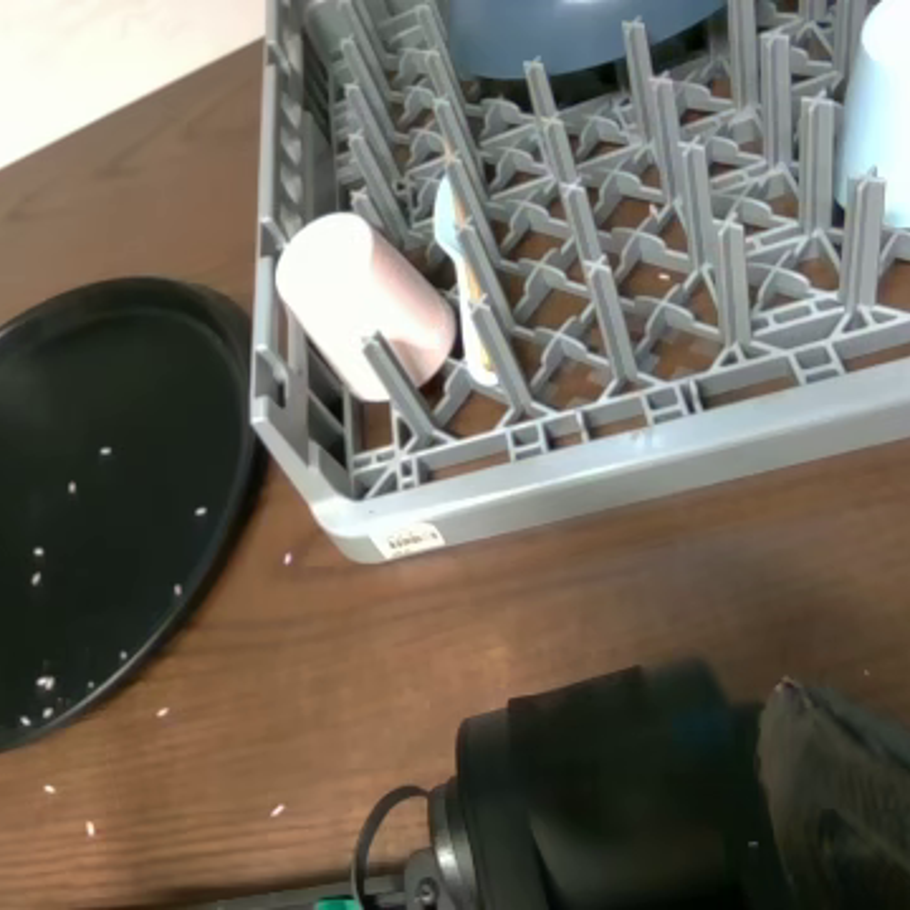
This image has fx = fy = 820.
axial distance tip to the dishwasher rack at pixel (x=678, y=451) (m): 0.255
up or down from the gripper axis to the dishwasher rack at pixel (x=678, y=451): down
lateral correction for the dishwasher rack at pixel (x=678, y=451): right
